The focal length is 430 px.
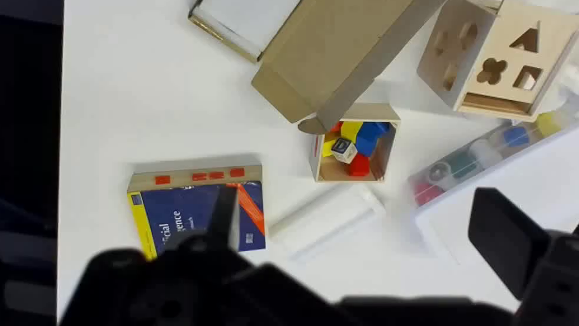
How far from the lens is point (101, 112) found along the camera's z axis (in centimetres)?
70.9

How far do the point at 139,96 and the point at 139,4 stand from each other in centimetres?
15.0

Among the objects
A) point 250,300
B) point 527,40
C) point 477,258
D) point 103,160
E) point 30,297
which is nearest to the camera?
point 250,300

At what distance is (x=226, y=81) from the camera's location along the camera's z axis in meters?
0.705

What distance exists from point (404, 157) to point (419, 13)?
1.189 feet

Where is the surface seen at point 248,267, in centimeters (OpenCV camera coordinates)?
(-1.0, 2.5, 10.3)

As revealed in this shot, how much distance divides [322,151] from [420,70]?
0.711 feet

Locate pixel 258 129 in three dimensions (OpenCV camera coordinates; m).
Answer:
(-0.055, -0.059, 0.768)

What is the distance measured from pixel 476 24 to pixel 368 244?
20.90 inches

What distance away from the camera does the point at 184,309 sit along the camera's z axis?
0.382 feet

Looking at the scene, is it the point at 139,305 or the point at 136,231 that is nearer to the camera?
the point at 139,305

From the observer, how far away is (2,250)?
1011 mm

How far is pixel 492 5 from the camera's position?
67.8cm

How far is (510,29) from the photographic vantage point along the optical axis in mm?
593

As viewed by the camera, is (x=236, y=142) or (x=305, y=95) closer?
(x=305, y=95)

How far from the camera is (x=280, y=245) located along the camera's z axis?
933 mm

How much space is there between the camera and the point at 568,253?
0.117 meters

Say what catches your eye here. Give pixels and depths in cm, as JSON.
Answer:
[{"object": "blue book", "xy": [185, 210], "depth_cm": 80.5}]
